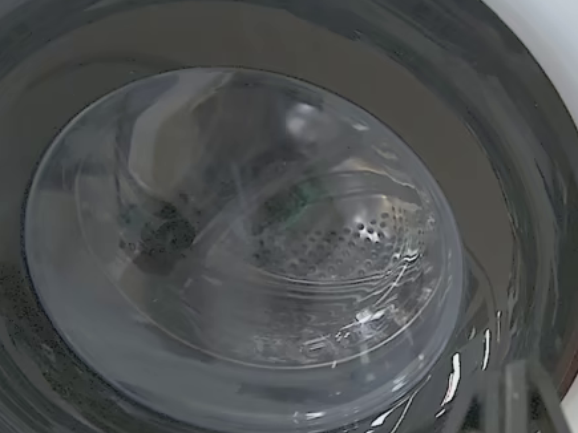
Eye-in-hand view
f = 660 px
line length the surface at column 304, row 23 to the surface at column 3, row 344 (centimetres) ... 31.0
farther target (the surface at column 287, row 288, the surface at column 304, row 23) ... surface at column 287, row 288
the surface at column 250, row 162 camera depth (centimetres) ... 48.4
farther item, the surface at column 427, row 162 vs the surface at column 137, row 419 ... surface at column 137, row 419
